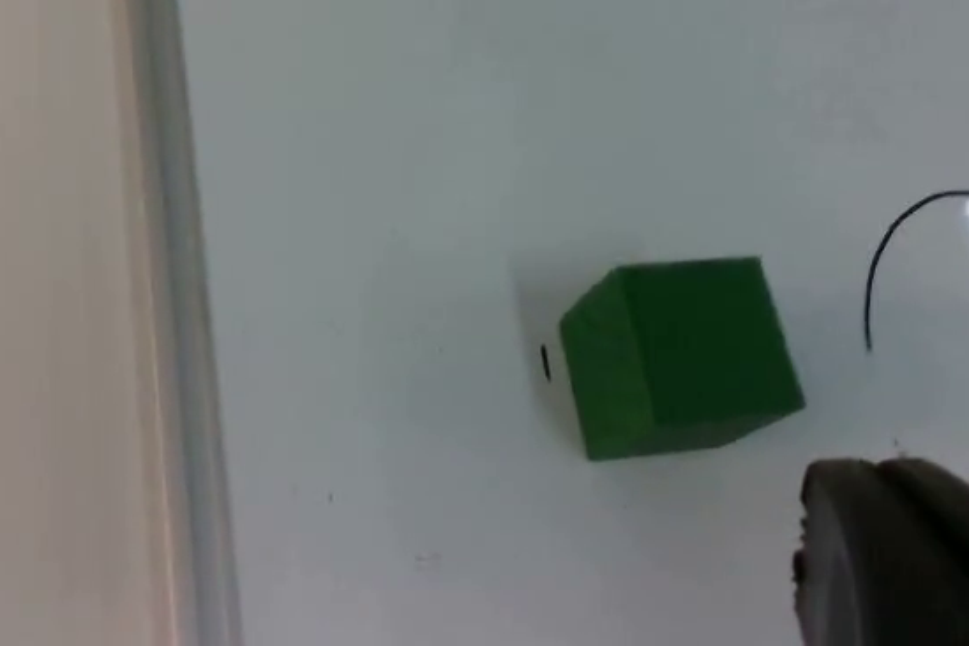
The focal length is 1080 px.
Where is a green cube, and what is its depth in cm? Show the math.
Location: (682, 357)
Endpoints: (568, 378), (782, 332)
Size in pixels = sqrt((782 - 568)^2 + (378 - 332)^2) = 219 px
Real size ≈ 6.9 cm
Distance = focal length * real size / size in pixels = 1080 * 6.9 / 219 = 34.0 cm
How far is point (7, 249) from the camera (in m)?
0.323
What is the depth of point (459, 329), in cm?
35.2
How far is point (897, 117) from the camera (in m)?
0.456
